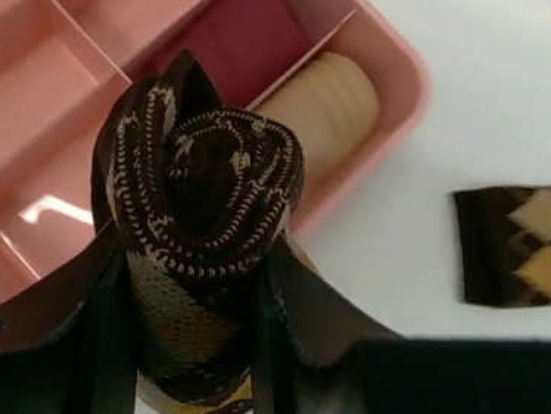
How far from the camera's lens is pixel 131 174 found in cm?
11.1

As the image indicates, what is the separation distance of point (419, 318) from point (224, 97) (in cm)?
18.6

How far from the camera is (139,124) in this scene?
0.118 metres

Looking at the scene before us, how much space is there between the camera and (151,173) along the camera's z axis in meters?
0.112

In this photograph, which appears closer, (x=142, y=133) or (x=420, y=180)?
(x=142, y=133)

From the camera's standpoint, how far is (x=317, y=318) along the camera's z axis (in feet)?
0.278

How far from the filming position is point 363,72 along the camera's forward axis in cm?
31.5

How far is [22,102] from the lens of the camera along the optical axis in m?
0.329

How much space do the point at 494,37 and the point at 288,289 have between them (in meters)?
0.369

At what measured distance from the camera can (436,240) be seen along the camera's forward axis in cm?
38.1

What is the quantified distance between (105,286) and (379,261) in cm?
29.3

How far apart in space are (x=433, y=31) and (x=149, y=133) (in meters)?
0.327

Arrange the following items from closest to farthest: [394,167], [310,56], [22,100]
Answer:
[310,56]
[22,100]
[394,167]

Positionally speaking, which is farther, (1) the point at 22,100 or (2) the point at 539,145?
(2) the point at 539,145

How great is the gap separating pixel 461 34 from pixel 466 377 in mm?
406

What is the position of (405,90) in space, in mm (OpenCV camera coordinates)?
(67, -61, 301)

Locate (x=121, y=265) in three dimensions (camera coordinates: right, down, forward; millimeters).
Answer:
(-28, 11, 105)

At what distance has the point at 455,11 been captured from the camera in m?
0.402

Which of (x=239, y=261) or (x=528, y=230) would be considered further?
(x=528, y=230)

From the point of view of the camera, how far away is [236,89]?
30.3cm

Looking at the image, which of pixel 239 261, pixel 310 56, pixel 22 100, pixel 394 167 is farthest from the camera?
pixel 394 167

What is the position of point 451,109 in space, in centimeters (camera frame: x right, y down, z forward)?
(11.7, -6.6, 39.3)

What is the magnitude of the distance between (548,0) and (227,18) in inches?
10.06
